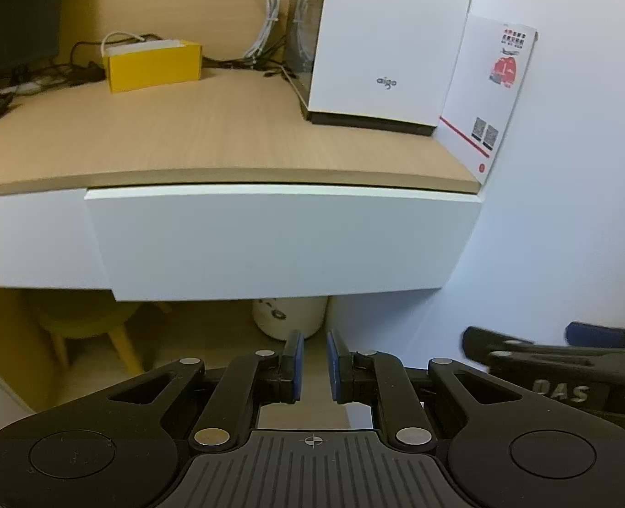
Is the camera more than 200 mm away from the shut drawer at (x=275, y=241)? Return a boolean.
true
In this image, is the wooden counter at (x=202, y=135) over 570 mm away from the camera? Return a boolean.
false
Tell me the distance from the camera to the point at (x=384, y=182). (in mm) Leave out the unit.
393
what is distance of the point at (x=461, y=243) to the camera
(in mm) Leave out the unit.
461
Estimate how far from the lens the point at (x=519, y=181) is. (in mm) Leave out the unit.
350
What's the depth of the point at (x=168, y=83) in this frame (mm)? Leave out the unit.
594
Can you tell how far the point at (x=592, y=117) is from the camera (mm)? Leave out the unit.
232
Is the point at (x=121, y=19) nearer than 420 mm to the camera or not? Return a boolean.
false
